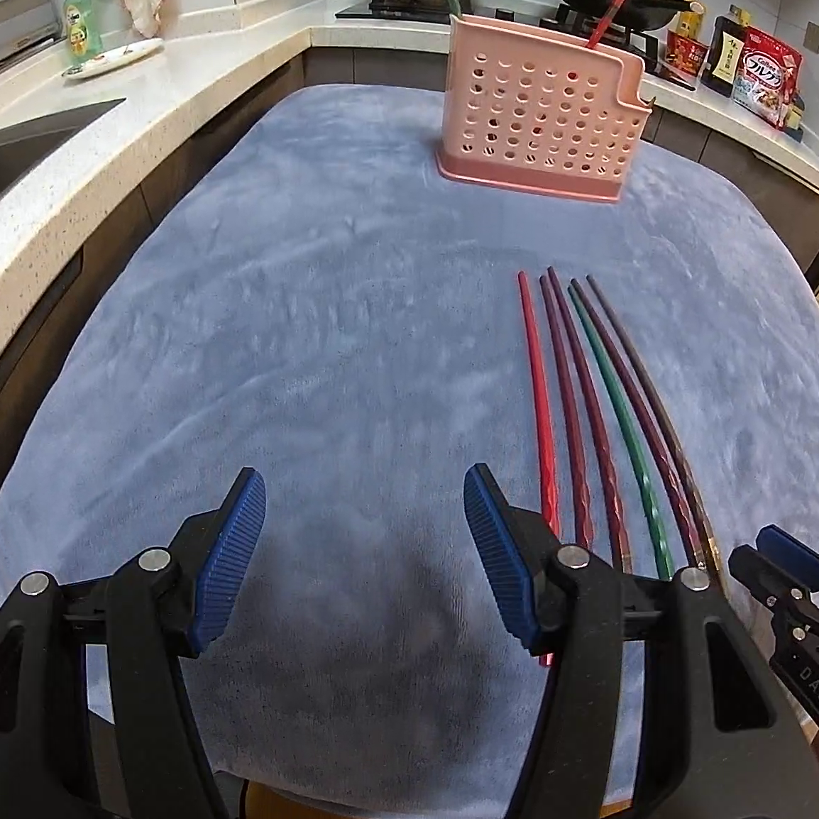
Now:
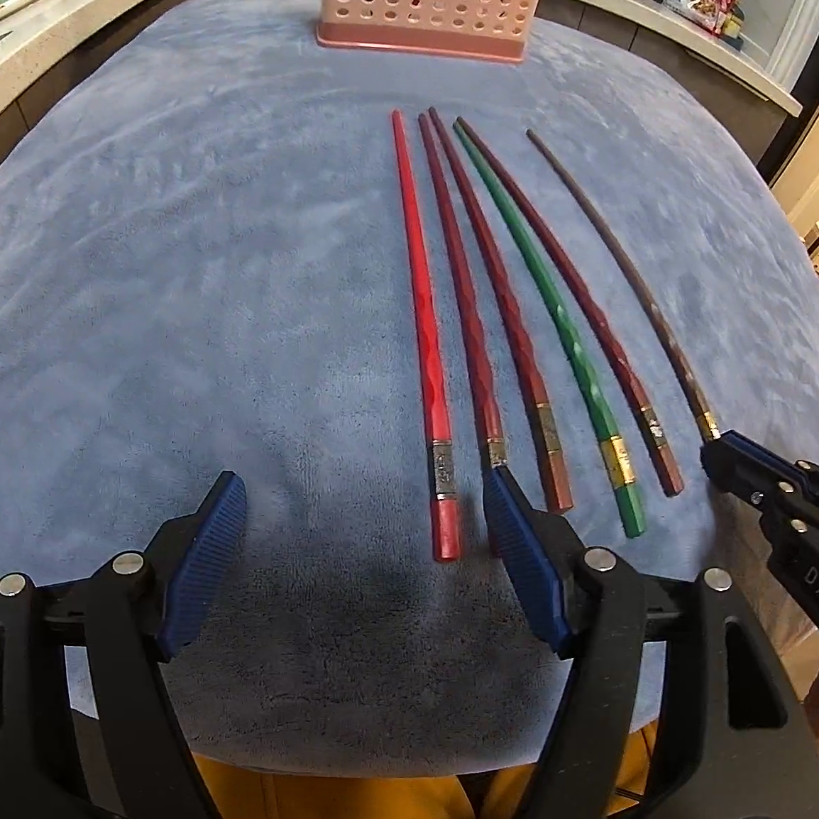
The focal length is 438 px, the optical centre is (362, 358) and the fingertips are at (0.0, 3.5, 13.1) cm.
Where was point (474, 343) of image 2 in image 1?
[581, 507]
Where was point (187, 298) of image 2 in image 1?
[361, 456]
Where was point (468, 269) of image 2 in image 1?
[580, 440]
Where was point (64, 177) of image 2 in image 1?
[213, 297]
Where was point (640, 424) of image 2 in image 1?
[691, 565]
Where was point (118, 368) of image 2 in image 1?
[300, 513]
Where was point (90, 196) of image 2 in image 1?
[248, 328]
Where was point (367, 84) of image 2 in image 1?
[493, 236]
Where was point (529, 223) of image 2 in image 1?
[627, 393]
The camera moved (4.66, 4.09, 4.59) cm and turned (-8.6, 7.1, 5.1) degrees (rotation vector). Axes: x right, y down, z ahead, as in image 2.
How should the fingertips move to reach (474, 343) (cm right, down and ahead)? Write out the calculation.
Match in image 1: (581, 507)
Lens distortion: too large to triangulate
Estimated depth ≈ 16.2 cm
Right of the camera ≈ 4.3 cm
Down from the camera ≈ -0.6 cm
Offset = (right, down, depth) − fingertips = (4.3, -0.6, 16.2) − (0.0, 3.5, 13.1) = (4.3, -4.1, 3.1) cm
If I closed now, would that point be between the fingertips? no
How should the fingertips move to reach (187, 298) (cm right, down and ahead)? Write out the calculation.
Match in image 1: (361, 456)
Lens distortion: too large to triangulate
Estimated depth ≈ 16.4 cm
Right of the camera ≈ -7.0 cm
Down from the camera ≈ -2.4 cm
Offset = (right, down, depth) − fingertips = (-7.0, -2.4, 16.4) − (0.0, 3.5, 13.1) = (-7.0, -5.9, 3.3) cm
If I closed now, would that point be between the fingertips? no
